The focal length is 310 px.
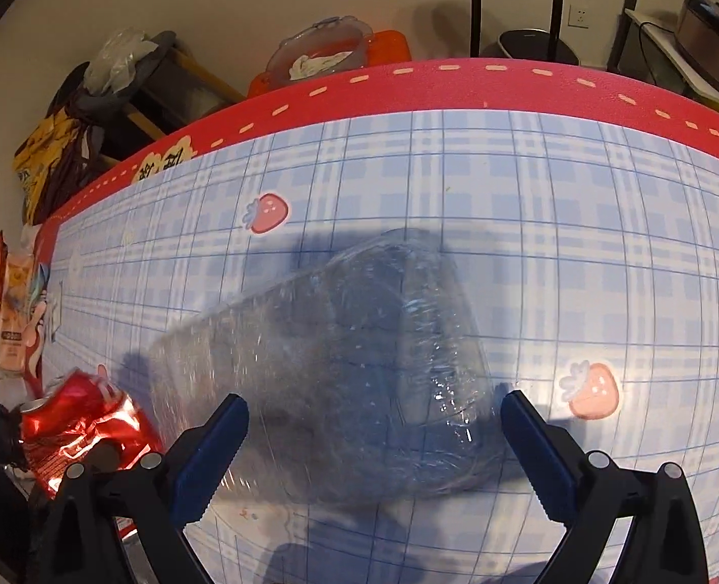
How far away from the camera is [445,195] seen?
135 millimetres

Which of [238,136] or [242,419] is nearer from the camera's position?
[242,419]

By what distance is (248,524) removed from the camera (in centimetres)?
13.9

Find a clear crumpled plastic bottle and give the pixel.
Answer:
(353,364)

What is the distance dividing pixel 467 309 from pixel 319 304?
67 mm

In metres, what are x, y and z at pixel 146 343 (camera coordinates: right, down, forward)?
(-0.157, 0.036, 0.189)

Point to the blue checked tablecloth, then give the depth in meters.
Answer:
(576, 212), 0.113 meters

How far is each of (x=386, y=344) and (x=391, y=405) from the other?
0.087 feet

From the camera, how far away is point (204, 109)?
96.6 centimetres

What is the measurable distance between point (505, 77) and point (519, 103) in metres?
0.024

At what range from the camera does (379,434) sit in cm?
12.6

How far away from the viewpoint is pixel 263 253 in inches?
6.40

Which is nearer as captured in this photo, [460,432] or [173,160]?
[460,432]

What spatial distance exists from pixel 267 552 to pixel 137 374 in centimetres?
15.7

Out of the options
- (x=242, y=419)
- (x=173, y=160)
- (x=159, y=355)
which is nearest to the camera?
(x=242, y=419)

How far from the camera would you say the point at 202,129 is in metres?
0.212

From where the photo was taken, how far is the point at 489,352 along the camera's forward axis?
11.7cm

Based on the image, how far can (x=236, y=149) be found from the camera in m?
0.188

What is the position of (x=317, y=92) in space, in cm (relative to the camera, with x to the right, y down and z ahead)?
(-2.9, -13.2, 17.5)
